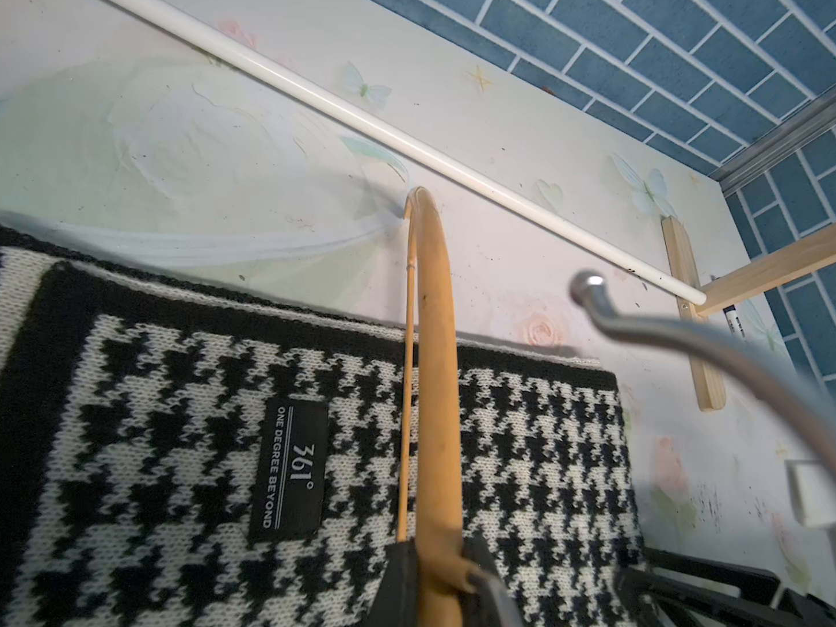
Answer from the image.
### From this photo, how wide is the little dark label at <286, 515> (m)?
The little dark label at <286, 515>: about 0.028 m.

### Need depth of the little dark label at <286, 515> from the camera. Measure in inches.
That's 6.5 in.

